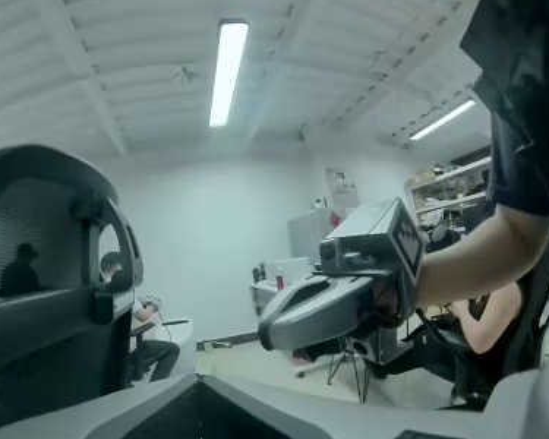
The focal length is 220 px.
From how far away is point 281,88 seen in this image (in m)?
2.610

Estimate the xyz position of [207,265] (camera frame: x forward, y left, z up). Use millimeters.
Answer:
(2619, 819, -568)

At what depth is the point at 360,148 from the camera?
385.9cm

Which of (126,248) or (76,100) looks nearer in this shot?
(126,248)

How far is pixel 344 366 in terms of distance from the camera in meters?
1.856

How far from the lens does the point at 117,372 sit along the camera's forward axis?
12.58 inches

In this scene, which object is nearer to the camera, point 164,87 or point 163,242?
point 164,87

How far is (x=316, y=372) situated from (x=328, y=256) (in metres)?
2.070

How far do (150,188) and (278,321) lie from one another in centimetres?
288.7

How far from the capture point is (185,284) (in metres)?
2.467

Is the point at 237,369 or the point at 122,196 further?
the point at 122,196

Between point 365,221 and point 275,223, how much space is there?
9.288 ft

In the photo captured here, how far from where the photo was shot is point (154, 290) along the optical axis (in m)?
2.302

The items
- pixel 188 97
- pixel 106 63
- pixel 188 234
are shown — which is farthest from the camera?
pixel 188 234

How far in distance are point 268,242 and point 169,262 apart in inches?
52.37

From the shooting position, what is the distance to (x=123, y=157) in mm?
2486

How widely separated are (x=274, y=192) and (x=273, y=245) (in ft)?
2.407

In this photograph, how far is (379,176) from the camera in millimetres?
3932

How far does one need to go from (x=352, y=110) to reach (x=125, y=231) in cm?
379.2

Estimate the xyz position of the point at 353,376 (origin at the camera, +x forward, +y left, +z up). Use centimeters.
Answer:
(166.6, -76.5, -128.2)

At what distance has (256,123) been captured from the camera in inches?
111.95

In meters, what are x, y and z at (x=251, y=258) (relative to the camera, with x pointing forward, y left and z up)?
(2.851, 0.290, -0.498)

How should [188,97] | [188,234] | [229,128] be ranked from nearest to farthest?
[188,97] < [188,234] < [229,128]
